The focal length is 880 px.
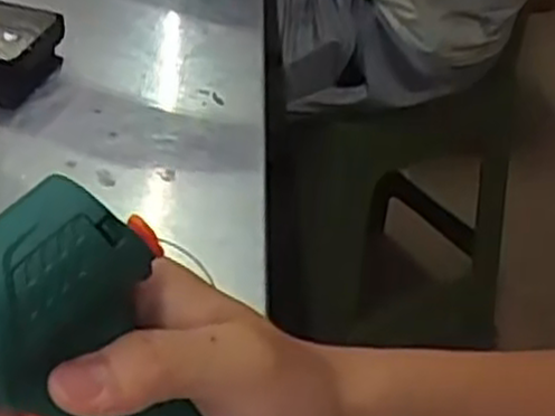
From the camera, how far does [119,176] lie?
0.497 metres

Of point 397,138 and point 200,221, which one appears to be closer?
point 200,221

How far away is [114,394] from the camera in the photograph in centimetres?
24.7

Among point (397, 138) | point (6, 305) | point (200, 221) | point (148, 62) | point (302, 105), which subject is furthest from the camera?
point (148, 62)

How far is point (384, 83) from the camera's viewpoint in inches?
41.84

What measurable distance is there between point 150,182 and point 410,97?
661 mm

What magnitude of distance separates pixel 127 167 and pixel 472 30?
65.6cm

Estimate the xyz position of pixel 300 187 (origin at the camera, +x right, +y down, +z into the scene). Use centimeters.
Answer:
(3.1, -2.8, 124.6)

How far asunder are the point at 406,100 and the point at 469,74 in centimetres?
7.9

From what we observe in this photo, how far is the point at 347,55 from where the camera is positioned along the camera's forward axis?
1027 millimetres

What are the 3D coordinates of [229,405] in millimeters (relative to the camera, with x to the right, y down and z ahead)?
(-15, 61, 267)

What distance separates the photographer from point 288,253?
141.1cm

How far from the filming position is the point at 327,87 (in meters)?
1.037

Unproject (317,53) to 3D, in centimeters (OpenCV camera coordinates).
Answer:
(4.4, -17.8, 103.6)

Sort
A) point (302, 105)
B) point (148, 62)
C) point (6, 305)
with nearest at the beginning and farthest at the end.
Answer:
point (6, 305), point (302, 105), point (148, 62)

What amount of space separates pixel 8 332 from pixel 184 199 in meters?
0.247

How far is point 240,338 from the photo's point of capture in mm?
270

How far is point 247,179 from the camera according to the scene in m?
0.480

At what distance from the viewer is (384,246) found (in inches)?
66.05

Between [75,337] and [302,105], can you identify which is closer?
[75,337]

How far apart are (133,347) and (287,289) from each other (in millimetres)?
1256

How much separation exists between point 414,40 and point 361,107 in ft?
0.317

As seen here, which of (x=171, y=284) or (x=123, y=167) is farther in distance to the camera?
(x=123, y=167)
